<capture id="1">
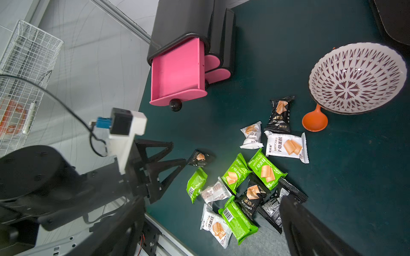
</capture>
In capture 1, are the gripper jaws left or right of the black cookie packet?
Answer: left
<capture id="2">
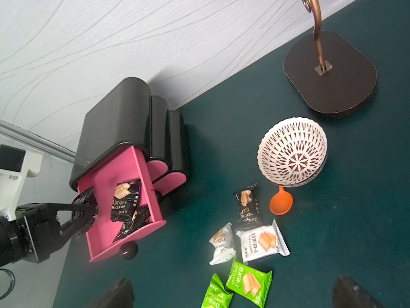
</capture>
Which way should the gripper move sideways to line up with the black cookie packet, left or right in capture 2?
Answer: left
